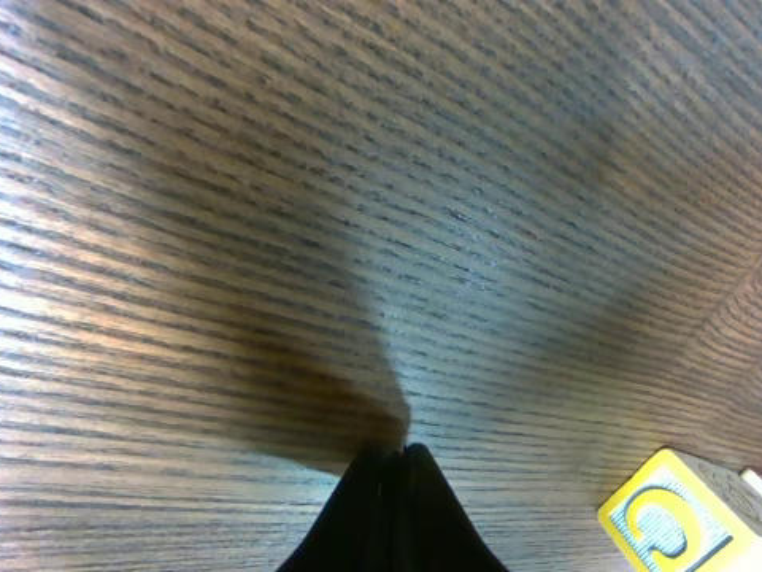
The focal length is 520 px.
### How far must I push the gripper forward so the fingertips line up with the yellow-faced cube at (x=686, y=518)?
2.0 cm

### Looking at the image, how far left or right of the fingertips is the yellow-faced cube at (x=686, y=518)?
7.4 cm right

